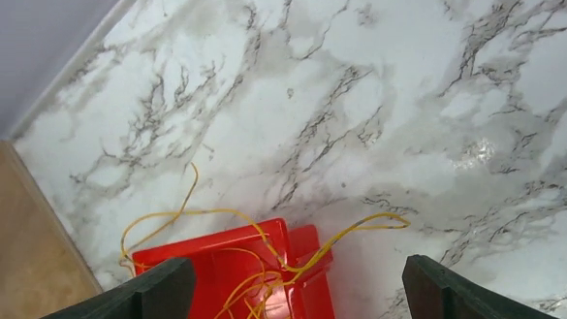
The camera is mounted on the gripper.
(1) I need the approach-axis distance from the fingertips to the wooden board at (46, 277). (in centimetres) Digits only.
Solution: 12.3
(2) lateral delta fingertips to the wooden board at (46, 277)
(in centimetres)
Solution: left by 27.1
